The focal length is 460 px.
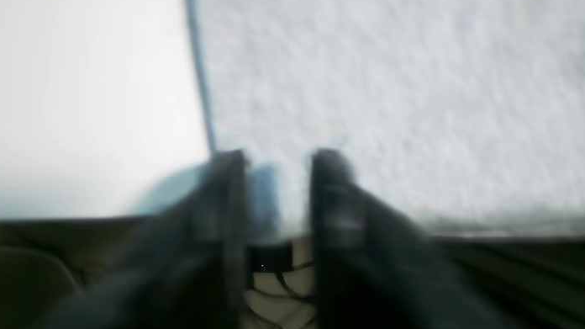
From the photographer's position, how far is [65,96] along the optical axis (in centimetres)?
13.0

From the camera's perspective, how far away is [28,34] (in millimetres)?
129

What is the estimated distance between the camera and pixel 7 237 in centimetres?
75.9

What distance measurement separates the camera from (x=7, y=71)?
0.13 metres

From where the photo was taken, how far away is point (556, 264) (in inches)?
15.08

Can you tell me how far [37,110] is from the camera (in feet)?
0.43

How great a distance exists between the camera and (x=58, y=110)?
131 mm

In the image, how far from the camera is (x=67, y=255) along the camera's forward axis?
2.568ft

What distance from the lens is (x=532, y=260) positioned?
0.40 metres
